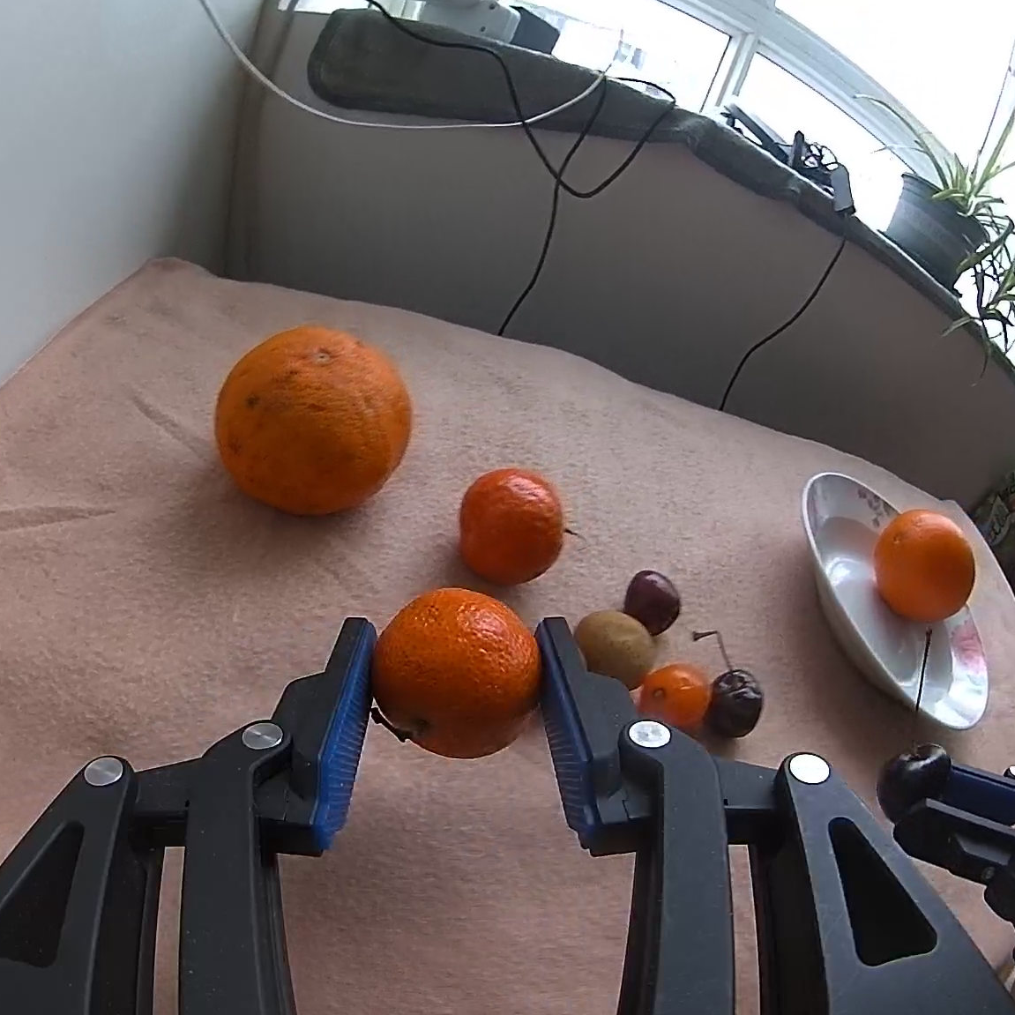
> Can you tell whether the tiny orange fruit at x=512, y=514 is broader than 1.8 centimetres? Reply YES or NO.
YES
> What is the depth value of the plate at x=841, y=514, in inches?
The depth is 10.7 inches.
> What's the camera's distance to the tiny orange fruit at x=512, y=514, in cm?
Depth: 17.9 centimetres.
